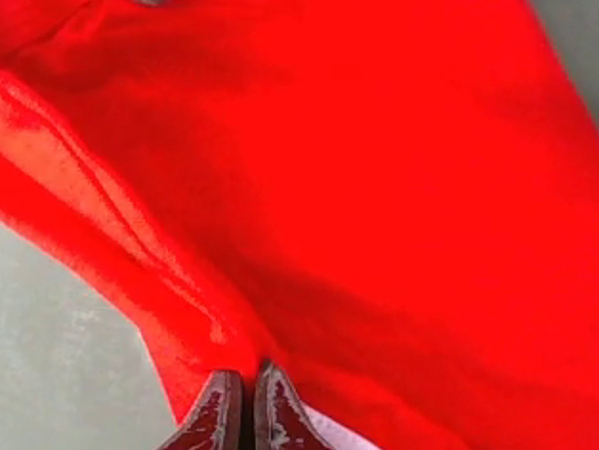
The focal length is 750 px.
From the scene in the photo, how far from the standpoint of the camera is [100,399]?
0.704 feet

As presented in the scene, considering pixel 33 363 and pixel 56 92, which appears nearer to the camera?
pixel 56 92

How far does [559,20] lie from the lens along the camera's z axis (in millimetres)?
178

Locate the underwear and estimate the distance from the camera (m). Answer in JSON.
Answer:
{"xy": [367, 182], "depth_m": 0.175}

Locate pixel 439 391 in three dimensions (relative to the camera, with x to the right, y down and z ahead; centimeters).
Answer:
(3.2, 3.8, 17.0)

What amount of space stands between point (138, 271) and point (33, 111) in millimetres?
38

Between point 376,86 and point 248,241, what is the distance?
4.6 centimetres

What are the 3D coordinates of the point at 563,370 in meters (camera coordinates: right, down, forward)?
(0.059, 0.033, 0.168)

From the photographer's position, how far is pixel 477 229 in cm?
17.2

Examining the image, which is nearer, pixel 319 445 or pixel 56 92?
pixel 319 445

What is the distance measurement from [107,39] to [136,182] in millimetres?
35

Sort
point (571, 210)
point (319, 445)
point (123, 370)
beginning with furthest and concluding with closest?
1. point (123, 370)
2. point (571, 210)
3. point (319, 445)

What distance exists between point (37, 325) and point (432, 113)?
0.419 ft

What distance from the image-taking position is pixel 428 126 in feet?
0.567

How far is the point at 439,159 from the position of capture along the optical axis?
17.3cm

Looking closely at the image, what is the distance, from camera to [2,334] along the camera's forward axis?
21.8cm

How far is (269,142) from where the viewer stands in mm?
176

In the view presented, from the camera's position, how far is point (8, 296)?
0.216 meters
